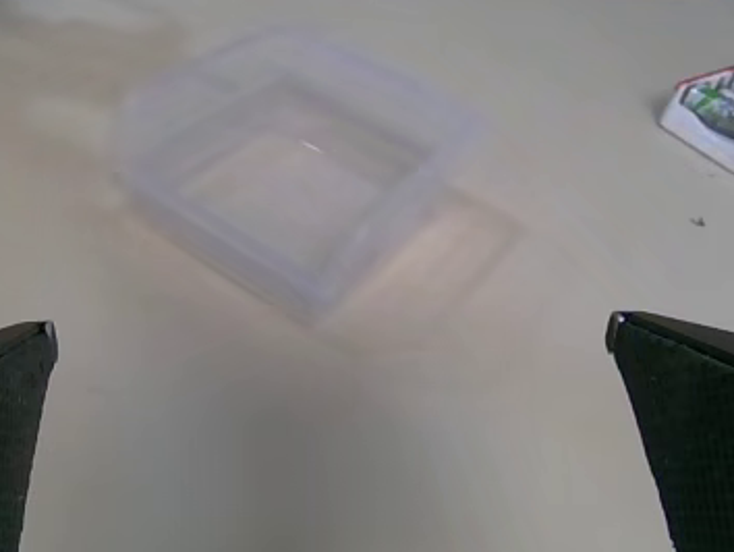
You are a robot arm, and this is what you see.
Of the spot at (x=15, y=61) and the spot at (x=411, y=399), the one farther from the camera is the spot at (x=15, y=61).
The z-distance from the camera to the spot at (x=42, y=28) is 359 mm.
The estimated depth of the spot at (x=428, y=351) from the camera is 278 mm.
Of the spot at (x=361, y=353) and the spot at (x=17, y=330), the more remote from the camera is the spot at (x=361, y=353).
